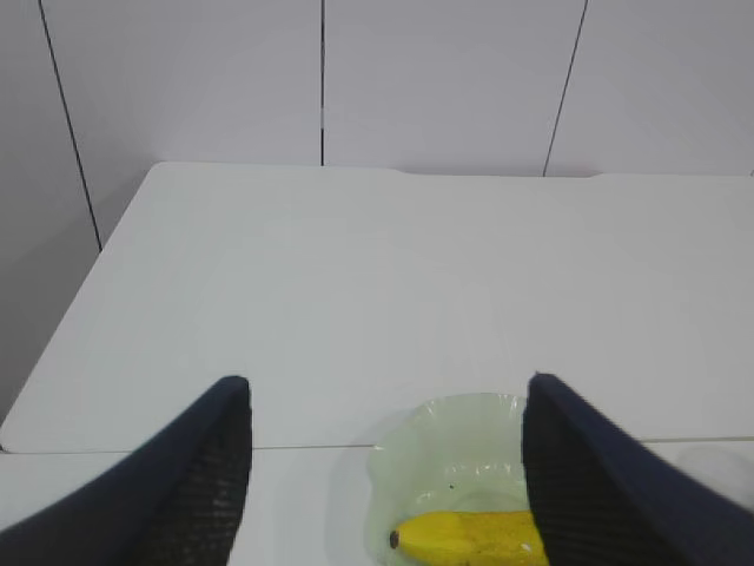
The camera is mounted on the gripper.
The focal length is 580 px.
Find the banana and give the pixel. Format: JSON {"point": [471, 537]}
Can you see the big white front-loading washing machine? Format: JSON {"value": false}
